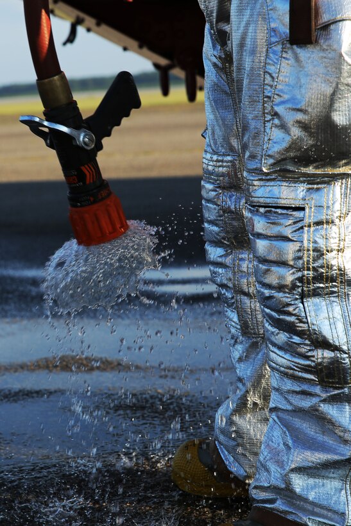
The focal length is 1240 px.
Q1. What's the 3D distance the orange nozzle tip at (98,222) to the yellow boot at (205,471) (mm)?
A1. Roughly 476 millimeters.

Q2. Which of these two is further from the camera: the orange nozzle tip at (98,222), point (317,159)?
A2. The orange nozzle tip at (98,222).

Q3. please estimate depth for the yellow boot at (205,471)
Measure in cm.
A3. Roughly 213.3 centimeters.

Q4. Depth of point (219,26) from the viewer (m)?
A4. Roughly 1.931 meters.

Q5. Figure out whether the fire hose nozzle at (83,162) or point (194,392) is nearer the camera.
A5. The fire hose nozzle at (83,162).

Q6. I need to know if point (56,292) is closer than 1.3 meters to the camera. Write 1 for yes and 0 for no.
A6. 0

